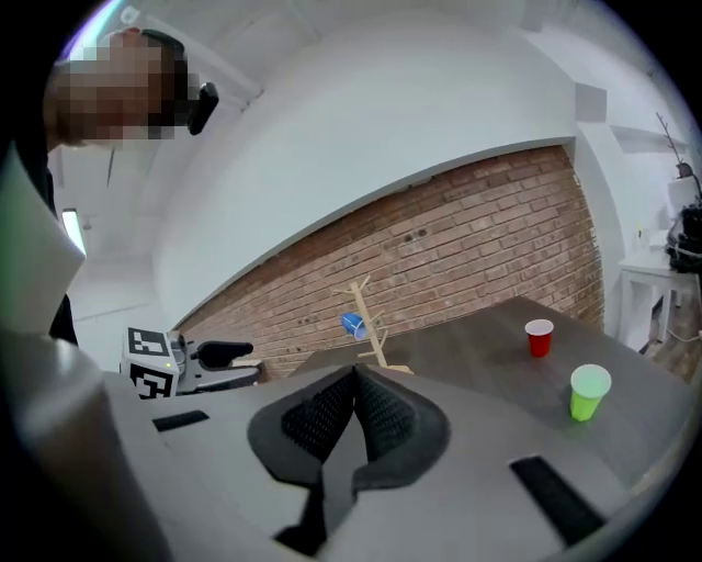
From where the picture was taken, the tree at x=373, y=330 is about 0.48 m away.
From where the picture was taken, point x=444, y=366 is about 0.46 m away.
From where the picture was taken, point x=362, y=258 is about 0.87 m away.
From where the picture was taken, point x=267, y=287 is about 1.12 m away.
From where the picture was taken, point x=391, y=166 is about 0.63 m away.
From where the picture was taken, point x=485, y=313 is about 0.66 m away.
